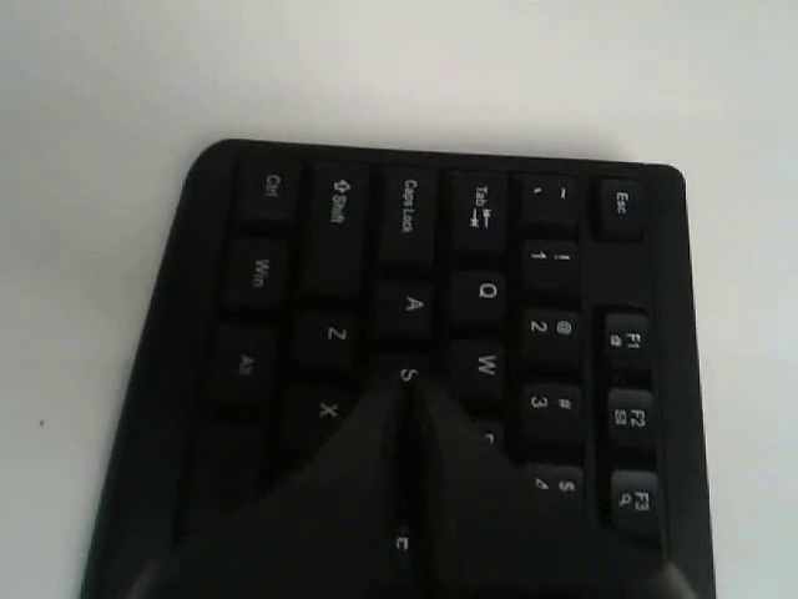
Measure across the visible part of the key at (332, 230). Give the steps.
Physical size ~ 1.4 cm
Opposite edges: (309, 229), (364, 233)
Apparent size = sqrt((364 - 309)**2 + (233 - 229)**2) = 55 px
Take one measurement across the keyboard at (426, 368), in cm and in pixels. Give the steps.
Physical size ~ 14.2 cm
Opposite edges: (133, 369), (697, 368)
Apparent size = sqrt((697 - 133)**2 + (369 - 368)**2) = 564 px
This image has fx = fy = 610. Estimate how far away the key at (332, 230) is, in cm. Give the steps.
Depth = focal length * physical size / apparent size = 610 * 1.4 / 55 = 15.5 cm
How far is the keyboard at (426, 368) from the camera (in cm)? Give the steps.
Depth = focal length * physical size / apparent size = 610 * 14.2 / 564 = 15.4 cm
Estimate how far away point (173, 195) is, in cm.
18.3
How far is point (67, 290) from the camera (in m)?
0.174
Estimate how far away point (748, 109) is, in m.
0.199
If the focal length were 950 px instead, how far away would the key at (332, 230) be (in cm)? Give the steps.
Depth = focal length * physical size / apparent size = 950 * 1.4 / 55 = 24.2 cm
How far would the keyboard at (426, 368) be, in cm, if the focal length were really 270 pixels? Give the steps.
Depth = focal length * physical size / apparent size = 270 * 14.2 / 564 = 6.8 cm
